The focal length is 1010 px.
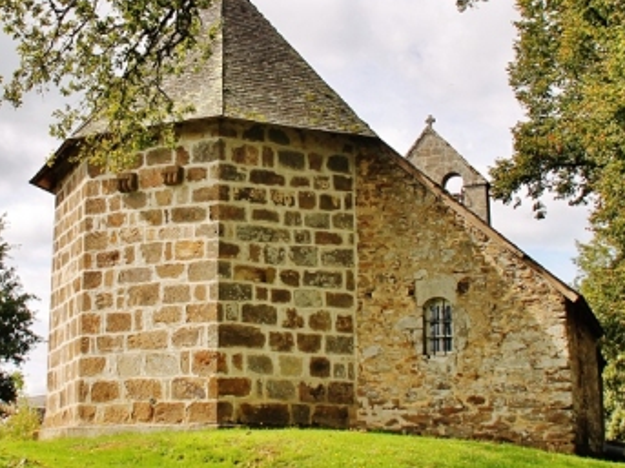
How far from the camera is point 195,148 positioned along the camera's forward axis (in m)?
17.4

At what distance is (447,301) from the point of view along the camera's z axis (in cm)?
1787

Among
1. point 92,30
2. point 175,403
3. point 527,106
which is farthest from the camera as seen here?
point 527,106

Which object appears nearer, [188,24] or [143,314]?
[188,24]

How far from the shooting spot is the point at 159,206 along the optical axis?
1738cm

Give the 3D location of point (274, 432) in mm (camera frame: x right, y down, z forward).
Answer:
(-603, 3079, 15710)

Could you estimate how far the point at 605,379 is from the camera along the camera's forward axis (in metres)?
36.3

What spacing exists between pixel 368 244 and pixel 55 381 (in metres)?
6.43

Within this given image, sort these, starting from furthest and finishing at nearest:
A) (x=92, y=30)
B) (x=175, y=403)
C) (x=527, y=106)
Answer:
(x=527, y=106) > (x=175, y=403) > (x=92, y=30)

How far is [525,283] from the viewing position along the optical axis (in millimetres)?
17696

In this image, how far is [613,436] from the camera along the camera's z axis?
41313 millimetres

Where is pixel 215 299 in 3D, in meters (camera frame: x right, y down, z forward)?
(-1.60, 1.09, 16.65)

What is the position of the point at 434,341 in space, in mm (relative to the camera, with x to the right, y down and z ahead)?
(2115, 1872, 17810)

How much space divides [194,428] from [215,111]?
5.30m

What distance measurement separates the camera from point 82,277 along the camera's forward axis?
1766cm

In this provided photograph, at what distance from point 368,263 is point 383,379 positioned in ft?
6.80

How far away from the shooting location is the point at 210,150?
680 inches

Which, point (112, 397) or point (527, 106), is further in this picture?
point (527, 106)

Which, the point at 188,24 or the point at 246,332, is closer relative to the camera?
the point at 188,24

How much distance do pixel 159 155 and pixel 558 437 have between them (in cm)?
826

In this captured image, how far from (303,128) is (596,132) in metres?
10.8

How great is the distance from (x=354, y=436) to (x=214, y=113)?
5815 millimetres

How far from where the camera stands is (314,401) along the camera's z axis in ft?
56.4
